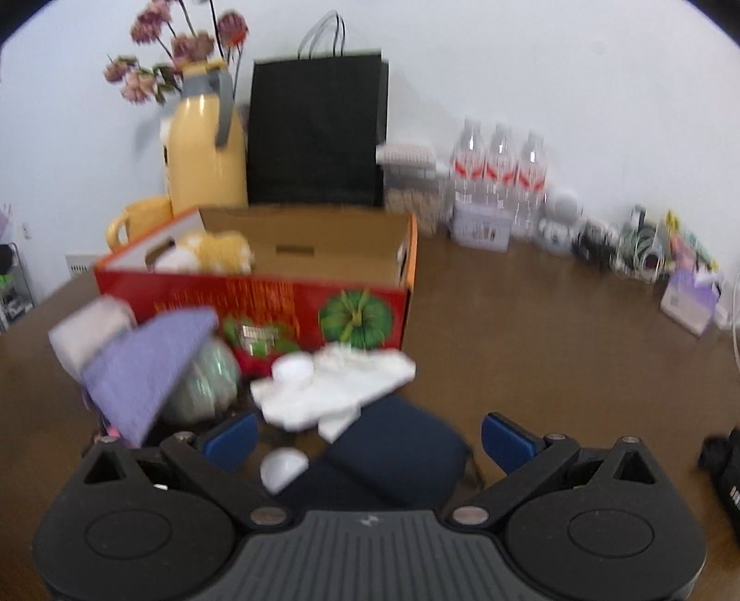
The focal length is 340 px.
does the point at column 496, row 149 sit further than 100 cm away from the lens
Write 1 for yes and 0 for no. 0
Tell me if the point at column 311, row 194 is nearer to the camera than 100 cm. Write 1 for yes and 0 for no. 1
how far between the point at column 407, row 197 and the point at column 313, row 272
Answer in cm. Around 24.2 cm.
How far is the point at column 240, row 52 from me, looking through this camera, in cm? Somewhere near 52.6 cm.
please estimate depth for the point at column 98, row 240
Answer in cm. Around 87.4 cm.
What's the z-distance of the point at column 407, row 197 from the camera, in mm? Maybe 559 mm.
